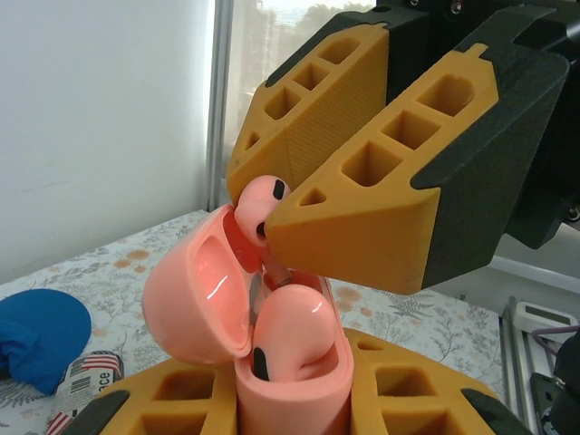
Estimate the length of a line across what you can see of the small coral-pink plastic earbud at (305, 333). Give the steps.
Actual size ≈ 1.4 cm
Edge pixels: (254, 333), (334, 333)
Size in pixels = 334 - 254 = 80 px
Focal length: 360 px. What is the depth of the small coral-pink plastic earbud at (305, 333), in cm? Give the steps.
Depth = focal length × actual size / size in pixels = 360 × 1.4 / 80 = 6.3 cm
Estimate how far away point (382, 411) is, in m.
0.06
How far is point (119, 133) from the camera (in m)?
0.69
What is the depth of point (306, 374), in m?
0.06
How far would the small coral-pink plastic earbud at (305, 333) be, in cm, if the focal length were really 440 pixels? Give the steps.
Depth = focal length × actual size / size in pixels = 440 × 1.4 / 80 = 7.7 cm
